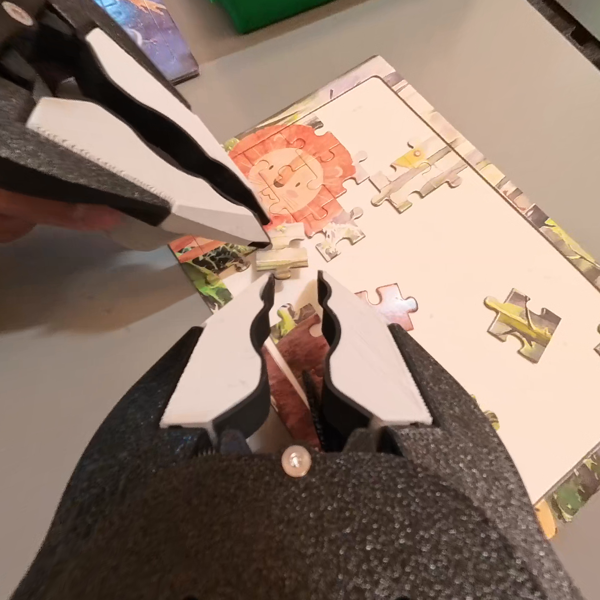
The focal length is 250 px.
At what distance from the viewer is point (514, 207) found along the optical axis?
17.1 cm

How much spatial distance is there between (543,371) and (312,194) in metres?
0.178

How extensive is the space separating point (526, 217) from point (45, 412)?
1.057 ft

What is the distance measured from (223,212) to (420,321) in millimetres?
128

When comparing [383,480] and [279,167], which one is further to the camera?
[279,167]

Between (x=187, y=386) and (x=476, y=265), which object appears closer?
(x=187, y=386)

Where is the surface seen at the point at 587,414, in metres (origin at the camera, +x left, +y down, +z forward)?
(-0.161, 0.064, 0.141)

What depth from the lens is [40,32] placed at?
0.272ft

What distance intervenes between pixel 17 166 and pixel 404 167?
0.643 feet

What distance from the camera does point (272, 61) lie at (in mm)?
203

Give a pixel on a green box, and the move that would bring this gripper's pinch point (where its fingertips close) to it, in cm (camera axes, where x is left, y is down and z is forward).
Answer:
[269, 13], offset (2.4, -21.6, 5.0)

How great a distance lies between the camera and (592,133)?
18.4 centimetres

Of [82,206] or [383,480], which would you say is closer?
[383,480]

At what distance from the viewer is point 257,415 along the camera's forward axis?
73 millimetres

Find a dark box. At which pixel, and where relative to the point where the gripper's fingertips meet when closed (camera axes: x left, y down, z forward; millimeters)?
[162, 42], offset (110, -192, 51)

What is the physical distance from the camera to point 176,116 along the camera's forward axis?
0.113m

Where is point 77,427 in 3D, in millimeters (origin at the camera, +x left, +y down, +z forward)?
(126, 72, 142)

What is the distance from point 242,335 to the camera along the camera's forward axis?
0.291 feet

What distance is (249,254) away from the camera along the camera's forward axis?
166 mm
